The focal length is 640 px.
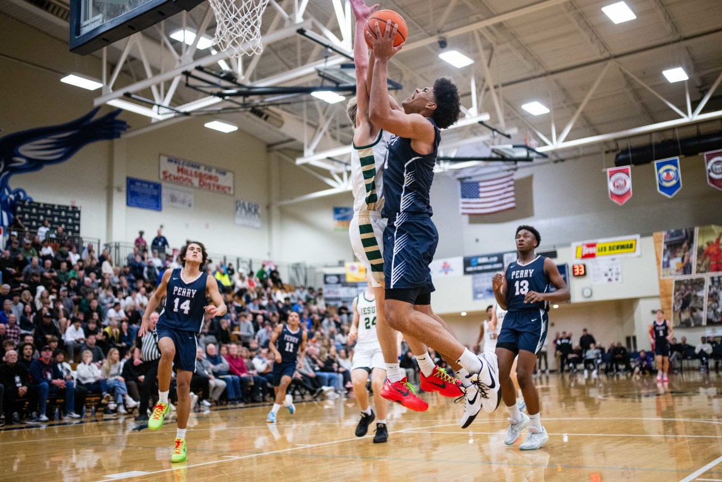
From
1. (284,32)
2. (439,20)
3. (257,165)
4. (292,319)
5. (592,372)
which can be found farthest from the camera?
(257,165)

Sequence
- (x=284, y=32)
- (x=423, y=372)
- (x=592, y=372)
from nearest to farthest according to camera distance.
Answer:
(x=423, y=372) → (x=284, y=32) → (x=592, y=372)

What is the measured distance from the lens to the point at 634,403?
10.3m

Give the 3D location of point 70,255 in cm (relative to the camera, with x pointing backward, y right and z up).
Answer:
(-1730, -792, -40)

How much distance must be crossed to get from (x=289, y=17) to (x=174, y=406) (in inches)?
336

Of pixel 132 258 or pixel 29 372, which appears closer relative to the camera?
pixel 29 372

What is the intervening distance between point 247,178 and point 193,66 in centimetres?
1333

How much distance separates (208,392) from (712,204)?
22.3 meters

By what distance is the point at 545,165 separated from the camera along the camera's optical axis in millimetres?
30266

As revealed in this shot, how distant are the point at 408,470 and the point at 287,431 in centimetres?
400

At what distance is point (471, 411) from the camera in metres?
4.62

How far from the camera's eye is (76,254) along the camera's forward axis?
18.0 metres

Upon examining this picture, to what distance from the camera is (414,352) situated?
15.2 feet

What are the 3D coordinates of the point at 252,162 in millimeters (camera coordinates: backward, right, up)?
(-28531, -4878, 3500)

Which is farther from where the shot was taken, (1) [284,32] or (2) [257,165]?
(2) [257,165]

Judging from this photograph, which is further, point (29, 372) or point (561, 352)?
point (561, 352)

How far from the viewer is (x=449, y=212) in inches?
1266

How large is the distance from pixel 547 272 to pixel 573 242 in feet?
72.7

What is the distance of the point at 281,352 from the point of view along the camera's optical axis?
436 inches

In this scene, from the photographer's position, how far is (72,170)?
2120 cm

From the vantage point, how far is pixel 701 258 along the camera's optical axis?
2402 centimetres

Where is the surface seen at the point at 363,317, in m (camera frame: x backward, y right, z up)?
(-8.23, 0.04, -0.99)

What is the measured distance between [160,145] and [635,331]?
20457 millimetres
